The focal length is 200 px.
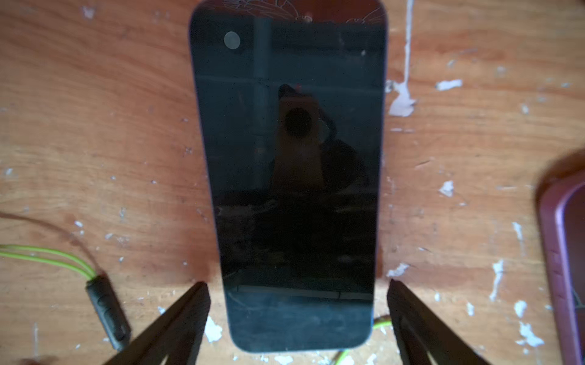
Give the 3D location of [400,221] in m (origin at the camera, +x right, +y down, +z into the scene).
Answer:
(0.050, 0.020, 0.098)

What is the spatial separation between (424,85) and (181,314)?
0.128 m

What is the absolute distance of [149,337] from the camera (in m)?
0.065

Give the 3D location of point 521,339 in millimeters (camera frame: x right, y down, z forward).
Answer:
(125, 85, 114)

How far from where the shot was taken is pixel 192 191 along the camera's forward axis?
93 millimetres

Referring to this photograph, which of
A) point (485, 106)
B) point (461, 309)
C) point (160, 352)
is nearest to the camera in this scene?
point (160, 352)

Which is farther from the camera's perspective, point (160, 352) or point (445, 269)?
point (445, 269)

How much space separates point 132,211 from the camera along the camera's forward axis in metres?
0.095

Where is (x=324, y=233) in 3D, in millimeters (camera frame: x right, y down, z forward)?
(13, 24, 92)

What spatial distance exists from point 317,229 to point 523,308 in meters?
0.122

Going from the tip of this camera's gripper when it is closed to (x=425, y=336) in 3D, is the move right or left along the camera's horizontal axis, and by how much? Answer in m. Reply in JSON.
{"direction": "right", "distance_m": 0.044}

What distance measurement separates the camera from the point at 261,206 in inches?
3.53

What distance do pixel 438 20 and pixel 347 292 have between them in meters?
0.116

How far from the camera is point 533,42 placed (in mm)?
84

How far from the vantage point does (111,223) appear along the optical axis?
0.096m

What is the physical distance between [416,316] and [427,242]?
38 millimetres

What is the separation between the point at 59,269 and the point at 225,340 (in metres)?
0.087

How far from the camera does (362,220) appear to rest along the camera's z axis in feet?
0.301

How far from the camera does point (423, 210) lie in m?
0.097

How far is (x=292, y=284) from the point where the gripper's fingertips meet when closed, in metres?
0.003

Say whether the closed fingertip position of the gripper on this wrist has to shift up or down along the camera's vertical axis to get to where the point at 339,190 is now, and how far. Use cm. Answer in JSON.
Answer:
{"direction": "up", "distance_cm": 4.5}

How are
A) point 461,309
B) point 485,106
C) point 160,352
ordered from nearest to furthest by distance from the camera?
point 160,352, point 485,106, point 461,309

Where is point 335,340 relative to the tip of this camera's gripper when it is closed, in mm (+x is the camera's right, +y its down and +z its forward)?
(19, 26, 7)

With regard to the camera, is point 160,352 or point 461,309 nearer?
point 160,352

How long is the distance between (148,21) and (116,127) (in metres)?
0.043

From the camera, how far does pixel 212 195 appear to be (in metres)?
0.089
